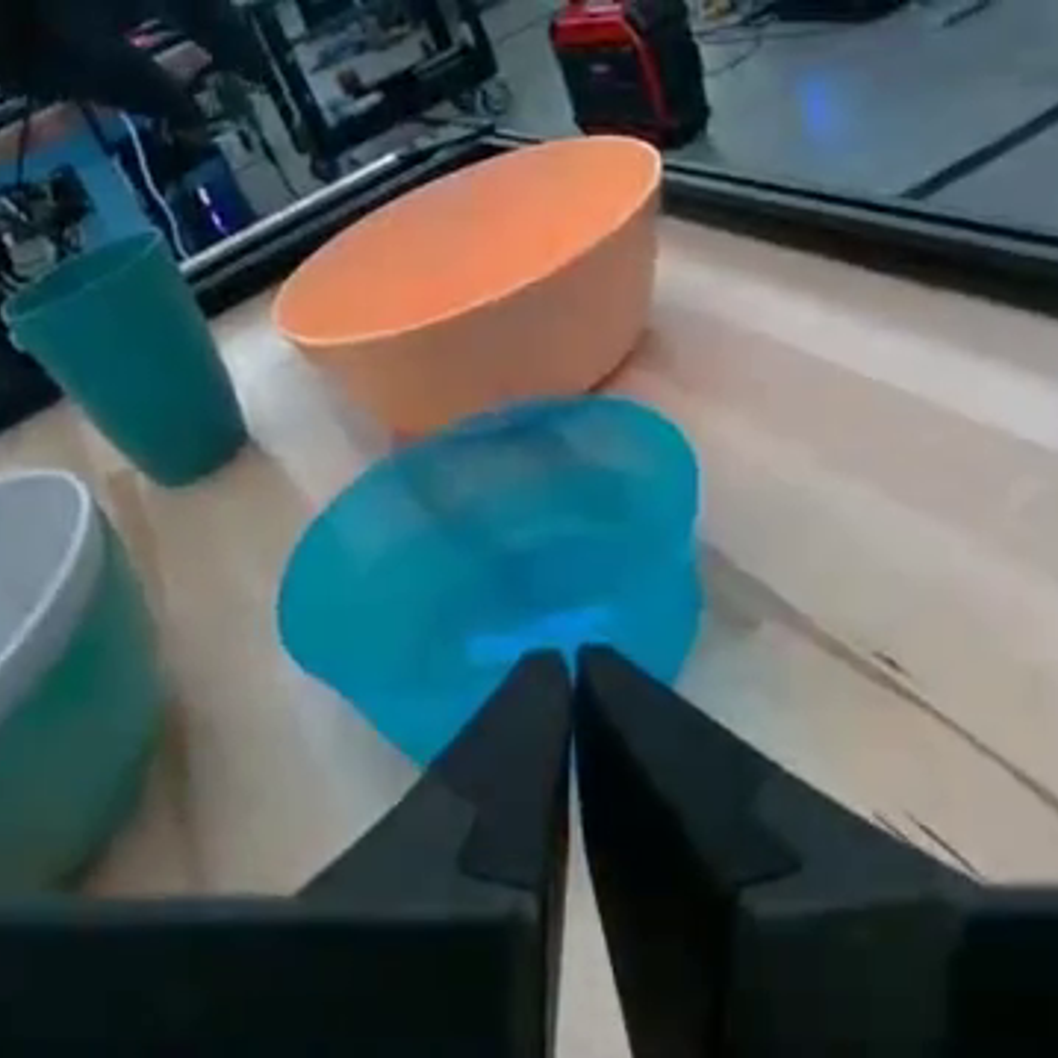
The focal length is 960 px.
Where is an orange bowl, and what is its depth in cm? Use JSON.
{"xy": [537, 313], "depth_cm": 33.1}
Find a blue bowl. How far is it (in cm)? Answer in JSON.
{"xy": [505, 546], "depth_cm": 31.1}
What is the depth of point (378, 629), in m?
0.285
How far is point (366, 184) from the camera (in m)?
0.684
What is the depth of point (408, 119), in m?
3.328
